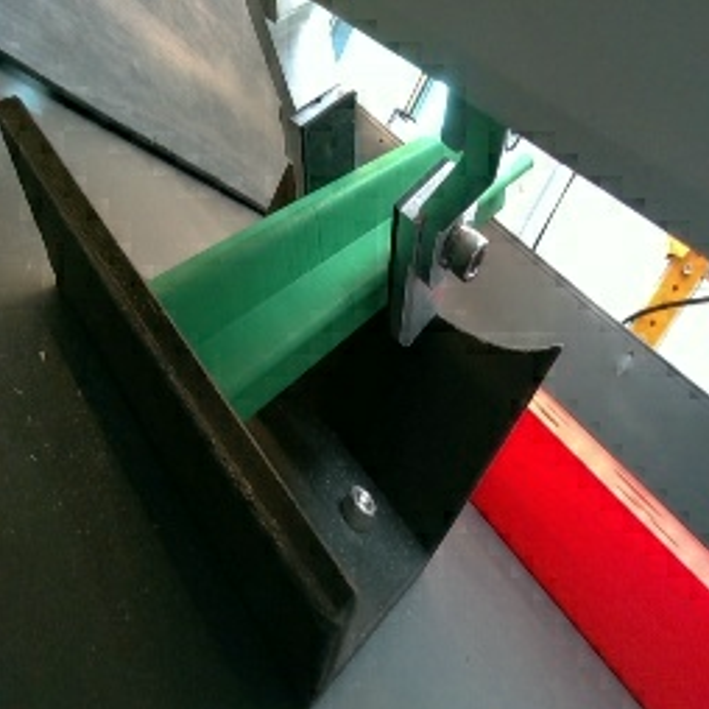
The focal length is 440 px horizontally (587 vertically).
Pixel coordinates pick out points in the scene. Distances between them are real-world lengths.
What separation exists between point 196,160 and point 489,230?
39.0 centimetres

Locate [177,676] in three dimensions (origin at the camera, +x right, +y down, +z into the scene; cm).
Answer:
(-3.1, 4.3, 7.6)

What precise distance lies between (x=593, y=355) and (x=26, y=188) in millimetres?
555

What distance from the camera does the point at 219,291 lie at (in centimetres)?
10.7

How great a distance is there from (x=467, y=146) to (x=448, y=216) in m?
0.013

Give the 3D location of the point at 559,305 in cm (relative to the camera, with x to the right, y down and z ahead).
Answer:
(25.5, -4.6, 54.3)

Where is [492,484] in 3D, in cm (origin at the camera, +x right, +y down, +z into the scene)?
(7.4, 5.2, 23.5)

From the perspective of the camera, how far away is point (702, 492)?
463 mm

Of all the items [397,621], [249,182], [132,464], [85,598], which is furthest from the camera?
[249,182]

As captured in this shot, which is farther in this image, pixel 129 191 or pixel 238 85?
pixel 238 85

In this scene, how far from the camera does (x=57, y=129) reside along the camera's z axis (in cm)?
22.7

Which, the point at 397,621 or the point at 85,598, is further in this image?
the point at 397,621

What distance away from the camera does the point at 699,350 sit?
88.77 inches

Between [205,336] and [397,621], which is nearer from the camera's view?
[205,336]

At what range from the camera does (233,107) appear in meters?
0.397

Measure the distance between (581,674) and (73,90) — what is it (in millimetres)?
357

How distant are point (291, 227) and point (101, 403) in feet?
0.198

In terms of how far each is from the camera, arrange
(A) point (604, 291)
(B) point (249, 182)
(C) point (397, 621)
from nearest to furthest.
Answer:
(C) point (397, 621)
(B) point (249, 182)
(A) point (604, 291)

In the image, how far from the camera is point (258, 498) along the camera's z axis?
64 mm

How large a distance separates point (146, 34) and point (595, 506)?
0.372 metres

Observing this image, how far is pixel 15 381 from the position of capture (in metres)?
0.098

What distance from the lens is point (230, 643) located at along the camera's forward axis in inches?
3.43

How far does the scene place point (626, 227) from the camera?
203.0cm
